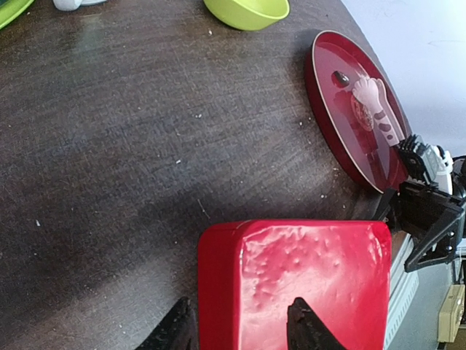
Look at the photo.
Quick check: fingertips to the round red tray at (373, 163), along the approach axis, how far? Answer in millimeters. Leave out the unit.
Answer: 279
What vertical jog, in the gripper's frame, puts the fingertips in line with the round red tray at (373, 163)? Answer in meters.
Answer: down 0.033
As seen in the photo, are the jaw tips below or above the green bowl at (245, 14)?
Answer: below
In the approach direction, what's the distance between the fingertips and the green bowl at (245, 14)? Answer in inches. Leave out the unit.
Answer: 8.2
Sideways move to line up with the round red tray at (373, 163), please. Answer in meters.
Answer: right 0.214
